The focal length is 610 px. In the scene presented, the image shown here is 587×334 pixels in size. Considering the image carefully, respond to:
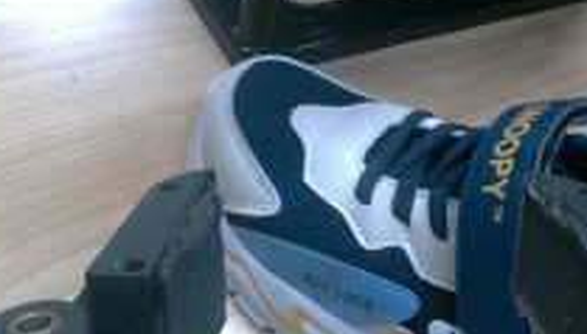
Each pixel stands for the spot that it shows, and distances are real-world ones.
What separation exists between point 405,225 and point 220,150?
6.7 cm

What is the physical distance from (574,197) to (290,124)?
0.128m

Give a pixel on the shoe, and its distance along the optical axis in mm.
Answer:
(397,270), 179 mm

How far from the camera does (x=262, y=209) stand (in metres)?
0.193

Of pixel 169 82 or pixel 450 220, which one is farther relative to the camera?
pixel 169 82

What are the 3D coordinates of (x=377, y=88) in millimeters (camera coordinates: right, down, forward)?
(41, -38, 299)

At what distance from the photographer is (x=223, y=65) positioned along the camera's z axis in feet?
0.940

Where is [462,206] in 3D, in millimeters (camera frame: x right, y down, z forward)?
(46, 11, 165)

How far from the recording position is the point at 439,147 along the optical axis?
194 millimetres

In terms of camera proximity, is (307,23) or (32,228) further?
(307,23)

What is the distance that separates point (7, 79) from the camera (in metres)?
0.257

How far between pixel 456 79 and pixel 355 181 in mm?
147

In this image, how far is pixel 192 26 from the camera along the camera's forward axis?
29.8 centimetres

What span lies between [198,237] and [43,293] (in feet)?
0.452

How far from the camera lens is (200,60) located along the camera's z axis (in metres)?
0.286

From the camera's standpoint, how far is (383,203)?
0.186m

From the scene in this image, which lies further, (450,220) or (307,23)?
(307,23)

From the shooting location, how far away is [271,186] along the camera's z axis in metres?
0.195
